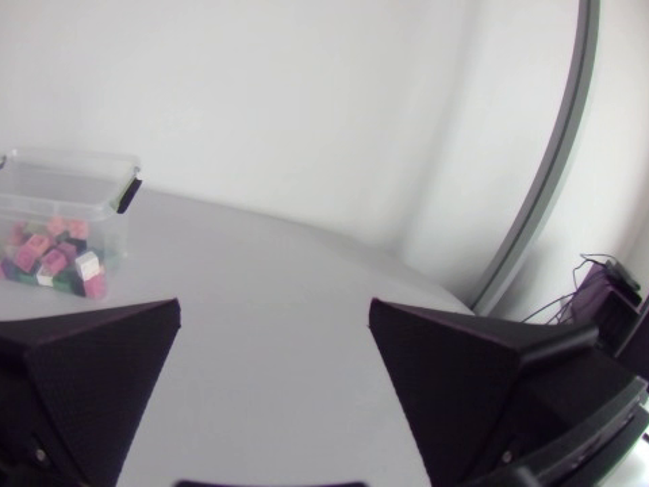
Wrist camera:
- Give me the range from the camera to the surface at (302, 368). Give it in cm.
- 40.9 centimetres
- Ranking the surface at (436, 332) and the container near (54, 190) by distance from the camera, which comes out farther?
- the container near (54, 190)
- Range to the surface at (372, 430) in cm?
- 35.3 centimetres
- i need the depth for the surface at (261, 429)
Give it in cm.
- 31.1 centimetres
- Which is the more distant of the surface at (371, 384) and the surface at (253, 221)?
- the surface at (253, 221)
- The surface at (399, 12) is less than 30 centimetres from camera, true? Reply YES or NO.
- NO
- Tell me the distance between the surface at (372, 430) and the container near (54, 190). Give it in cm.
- 63.2 centimetres
